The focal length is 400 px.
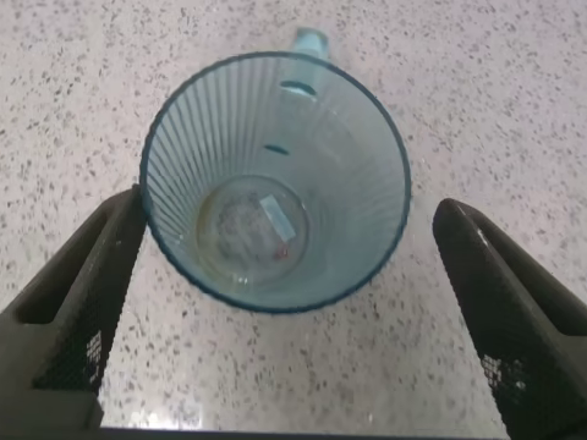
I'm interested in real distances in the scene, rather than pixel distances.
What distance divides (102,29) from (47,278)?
21.0 cm

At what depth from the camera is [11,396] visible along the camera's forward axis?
0.058 m

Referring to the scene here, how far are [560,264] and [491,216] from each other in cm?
5.1

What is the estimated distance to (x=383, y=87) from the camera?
10.20 inches

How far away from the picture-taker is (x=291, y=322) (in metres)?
0.220

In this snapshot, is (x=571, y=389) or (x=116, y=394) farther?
(x=116, y=394)

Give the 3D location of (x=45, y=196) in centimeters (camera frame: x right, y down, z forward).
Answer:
(-13.8, -1.3, 20.9)

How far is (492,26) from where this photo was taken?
11.13 inches

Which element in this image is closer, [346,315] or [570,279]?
[346,315]

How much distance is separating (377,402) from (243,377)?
0.075 meters

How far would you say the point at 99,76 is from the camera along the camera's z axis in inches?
8.94

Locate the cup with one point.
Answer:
(287, 209)

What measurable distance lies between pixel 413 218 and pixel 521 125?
100 mm

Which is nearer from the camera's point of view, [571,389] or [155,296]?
[571,389]

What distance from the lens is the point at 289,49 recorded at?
9.93 inches

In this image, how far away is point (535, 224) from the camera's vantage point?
259mm

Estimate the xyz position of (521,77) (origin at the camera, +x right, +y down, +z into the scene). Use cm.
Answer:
(15.1, -9.5, 27.9)

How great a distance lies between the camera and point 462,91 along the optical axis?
0.269 m
